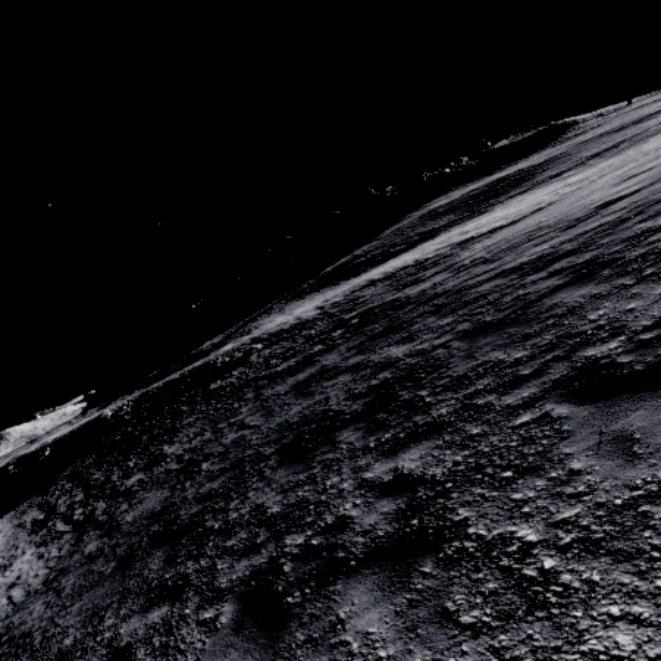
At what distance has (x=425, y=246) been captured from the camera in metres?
35.8

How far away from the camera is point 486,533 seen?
3607 mm

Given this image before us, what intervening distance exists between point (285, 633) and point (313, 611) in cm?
31

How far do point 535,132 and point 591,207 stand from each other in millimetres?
79639

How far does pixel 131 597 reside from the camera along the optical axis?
23.5ft

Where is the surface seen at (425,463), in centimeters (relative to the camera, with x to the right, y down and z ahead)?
(108, 154, 529)

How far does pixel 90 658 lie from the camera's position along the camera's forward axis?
5.98 m

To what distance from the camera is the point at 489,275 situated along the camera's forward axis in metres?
12.4

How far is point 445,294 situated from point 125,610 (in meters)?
10.7

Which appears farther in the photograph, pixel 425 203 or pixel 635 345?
pixel 425 203

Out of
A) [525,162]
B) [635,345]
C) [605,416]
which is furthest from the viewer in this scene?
[525,162]

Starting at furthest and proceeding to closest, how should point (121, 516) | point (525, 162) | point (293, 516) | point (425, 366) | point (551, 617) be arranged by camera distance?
point (525, 162), point (121, 516), point (425, 366), point (293, 516), point (551, 617)

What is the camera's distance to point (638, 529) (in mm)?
2835

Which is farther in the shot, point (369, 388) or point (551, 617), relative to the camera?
point (369, 388)

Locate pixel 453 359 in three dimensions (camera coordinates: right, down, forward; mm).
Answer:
(2086, 527, 8060)

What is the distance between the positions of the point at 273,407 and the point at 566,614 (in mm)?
11494

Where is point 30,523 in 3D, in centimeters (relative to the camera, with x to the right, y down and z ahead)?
(-1290, 833, 1922)

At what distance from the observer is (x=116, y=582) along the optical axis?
8231 mm

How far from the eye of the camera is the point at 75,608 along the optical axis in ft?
27.2

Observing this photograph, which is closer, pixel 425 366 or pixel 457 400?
pixel 457 400

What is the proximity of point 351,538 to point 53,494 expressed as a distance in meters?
22.8

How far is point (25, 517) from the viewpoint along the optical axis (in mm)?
20582

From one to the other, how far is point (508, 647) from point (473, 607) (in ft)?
1.40
